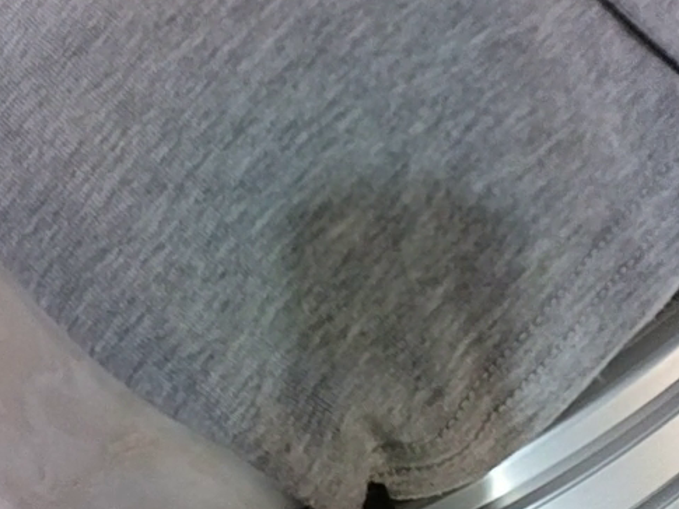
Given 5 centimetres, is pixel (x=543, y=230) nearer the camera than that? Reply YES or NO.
NO
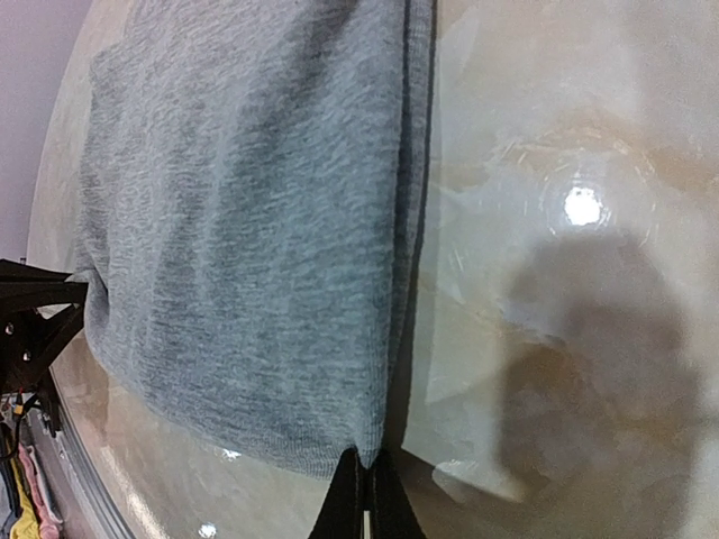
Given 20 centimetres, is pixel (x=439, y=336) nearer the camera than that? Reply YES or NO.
YES
